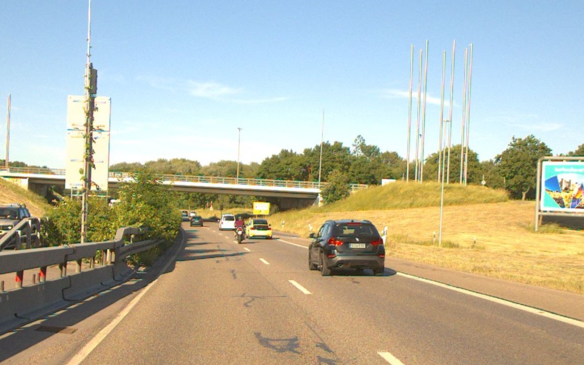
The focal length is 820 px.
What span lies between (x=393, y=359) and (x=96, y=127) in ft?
59.0

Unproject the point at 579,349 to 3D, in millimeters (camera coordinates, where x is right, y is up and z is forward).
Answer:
(3414, -1901, 9967)

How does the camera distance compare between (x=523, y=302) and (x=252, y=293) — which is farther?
(x=252, y=293)

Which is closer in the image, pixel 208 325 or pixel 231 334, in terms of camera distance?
pixel 231 334

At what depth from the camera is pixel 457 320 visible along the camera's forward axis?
12.7 metres

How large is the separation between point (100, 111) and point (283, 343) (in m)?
16.8

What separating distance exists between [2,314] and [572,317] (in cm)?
869

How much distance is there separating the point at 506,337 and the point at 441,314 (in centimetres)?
269

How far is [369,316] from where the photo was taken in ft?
43.0

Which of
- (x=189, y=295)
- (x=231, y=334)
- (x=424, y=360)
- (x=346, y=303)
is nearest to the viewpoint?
(x=424, y=360)

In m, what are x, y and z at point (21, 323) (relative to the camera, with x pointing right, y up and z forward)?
(-3.67, -1.83, 10.94)

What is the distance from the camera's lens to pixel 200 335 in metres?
10.7

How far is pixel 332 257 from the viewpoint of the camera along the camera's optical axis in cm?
2227

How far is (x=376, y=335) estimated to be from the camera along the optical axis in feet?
35.9

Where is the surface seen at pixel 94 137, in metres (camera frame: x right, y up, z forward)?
(-6.10, 1.35, 25.26)

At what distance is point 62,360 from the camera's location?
28.7 ft

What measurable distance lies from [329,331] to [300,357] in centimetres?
236

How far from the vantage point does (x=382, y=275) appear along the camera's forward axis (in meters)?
22.8

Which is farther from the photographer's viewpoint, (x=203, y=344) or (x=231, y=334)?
(x=231, y=334)

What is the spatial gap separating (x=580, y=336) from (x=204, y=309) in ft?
19.4

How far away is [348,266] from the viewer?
74.6 ft

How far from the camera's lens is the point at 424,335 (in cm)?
1105

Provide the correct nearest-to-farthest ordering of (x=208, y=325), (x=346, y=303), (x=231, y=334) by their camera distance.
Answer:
1. (x=231, y=334)
2. (x=208, y=325)
3. (x=346, y=303)
